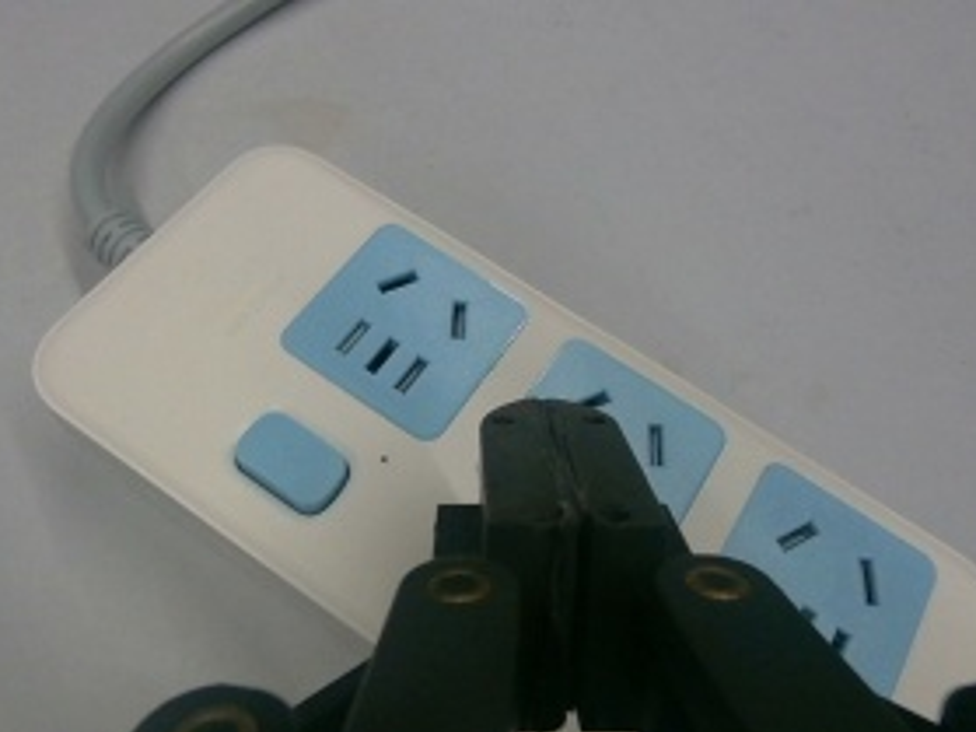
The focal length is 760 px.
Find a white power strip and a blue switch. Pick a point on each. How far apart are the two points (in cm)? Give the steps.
White power strip: pixel (260, 376), depth ≈ 13.1 cm
Blue switch: pixel (292, 460), depth ≈ 12.5 cm
Offset across the image ≈ 1.6 cm
Depth offset = 13.1 − 12.5 = 0.6 cm
Total distance = √(offset across the image² + depth offset²) = √(1.6² + 0.6²) = 1.7 cm
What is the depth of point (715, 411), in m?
0.137
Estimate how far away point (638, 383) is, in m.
0.138
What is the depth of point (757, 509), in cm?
13.0
